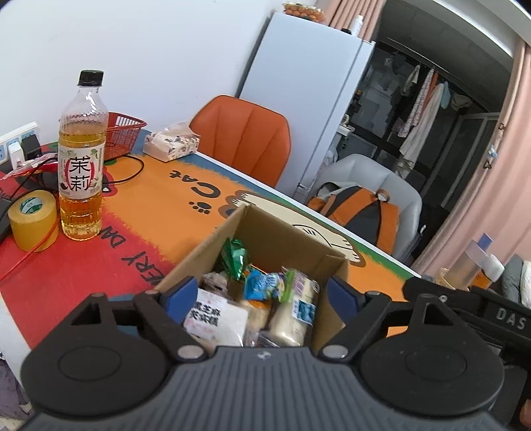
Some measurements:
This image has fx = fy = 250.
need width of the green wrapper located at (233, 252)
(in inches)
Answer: 1.2 in
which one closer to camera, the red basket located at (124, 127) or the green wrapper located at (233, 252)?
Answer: the green wrapper
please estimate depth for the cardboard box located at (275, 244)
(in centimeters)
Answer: 32.9 cm
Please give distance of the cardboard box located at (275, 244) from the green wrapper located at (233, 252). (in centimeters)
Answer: 6.3 cm
